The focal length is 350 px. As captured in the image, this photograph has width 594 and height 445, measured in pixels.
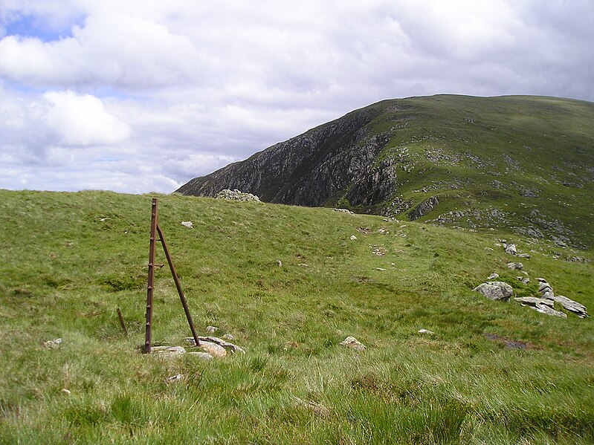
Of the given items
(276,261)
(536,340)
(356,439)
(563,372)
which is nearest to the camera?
(356,439)

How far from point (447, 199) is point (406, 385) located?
8077cm

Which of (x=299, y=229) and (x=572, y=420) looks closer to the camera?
(x=572, y=420)

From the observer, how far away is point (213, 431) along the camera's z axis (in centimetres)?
414

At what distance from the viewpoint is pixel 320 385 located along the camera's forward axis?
5.78m

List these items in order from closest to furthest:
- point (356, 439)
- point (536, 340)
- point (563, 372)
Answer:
1. point (356, 439)
2. point (563, 372)
3. point (536, 340)

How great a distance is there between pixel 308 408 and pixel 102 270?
19.8 meters

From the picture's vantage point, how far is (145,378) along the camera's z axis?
6288mm

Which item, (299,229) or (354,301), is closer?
(354,301)

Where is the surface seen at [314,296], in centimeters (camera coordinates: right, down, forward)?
(106, 441, 2081)

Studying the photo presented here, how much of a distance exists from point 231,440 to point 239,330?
1022 cm

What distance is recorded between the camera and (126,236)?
25816 millimetres

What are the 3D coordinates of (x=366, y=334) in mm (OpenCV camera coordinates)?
(3010, 4844, 15171)

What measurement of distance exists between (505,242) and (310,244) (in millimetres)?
26092

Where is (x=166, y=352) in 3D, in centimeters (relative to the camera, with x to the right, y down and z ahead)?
(-340, 338, 914)

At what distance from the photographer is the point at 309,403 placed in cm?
492

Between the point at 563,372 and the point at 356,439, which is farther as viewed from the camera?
the point at 563,372

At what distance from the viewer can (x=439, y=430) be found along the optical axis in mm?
4058

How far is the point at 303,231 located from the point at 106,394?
96.4 feet

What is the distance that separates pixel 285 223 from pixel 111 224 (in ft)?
50.4

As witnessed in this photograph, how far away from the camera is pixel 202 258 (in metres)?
24.1

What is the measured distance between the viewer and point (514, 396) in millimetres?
5200

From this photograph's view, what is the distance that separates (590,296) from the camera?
27908mm
